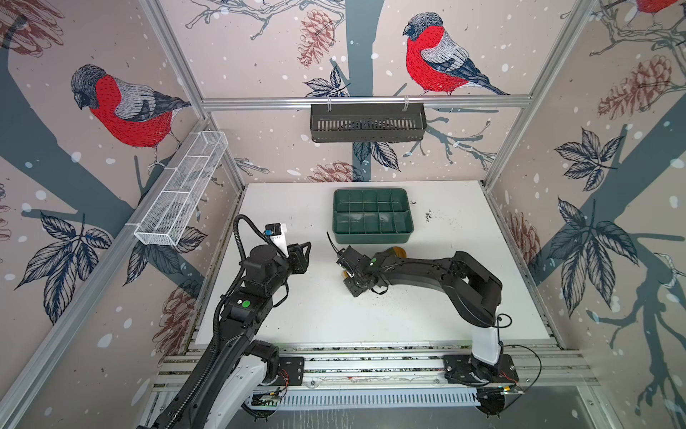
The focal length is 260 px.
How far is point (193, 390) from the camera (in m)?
0.422
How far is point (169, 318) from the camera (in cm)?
80.1
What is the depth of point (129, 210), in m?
0.669
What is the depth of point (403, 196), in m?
1.081
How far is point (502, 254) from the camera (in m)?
0.997
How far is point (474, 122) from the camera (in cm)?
103.3
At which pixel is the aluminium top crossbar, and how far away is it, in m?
(209, 103), 0.938 m
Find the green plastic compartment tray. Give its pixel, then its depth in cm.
(361, 216), 108.8 cm
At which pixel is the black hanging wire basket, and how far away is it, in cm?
(330, 122), 95.2 cm
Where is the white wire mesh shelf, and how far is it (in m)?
(178, 187), 0.787 m
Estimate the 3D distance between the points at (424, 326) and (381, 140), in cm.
72.5
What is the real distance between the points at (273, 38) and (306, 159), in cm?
48.2
